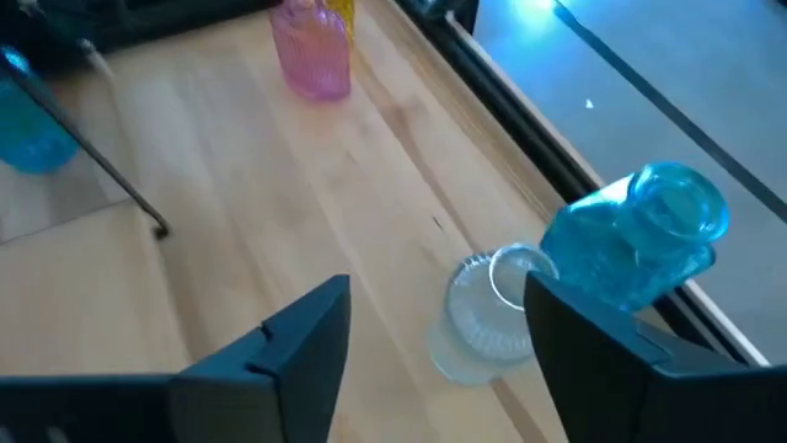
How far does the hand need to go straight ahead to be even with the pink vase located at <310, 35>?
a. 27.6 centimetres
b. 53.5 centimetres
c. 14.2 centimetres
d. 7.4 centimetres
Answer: a
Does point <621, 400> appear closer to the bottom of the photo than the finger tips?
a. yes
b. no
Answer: a
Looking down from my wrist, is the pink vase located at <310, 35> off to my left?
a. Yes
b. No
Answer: a
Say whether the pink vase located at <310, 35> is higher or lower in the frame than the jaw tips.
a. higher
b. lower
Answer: a
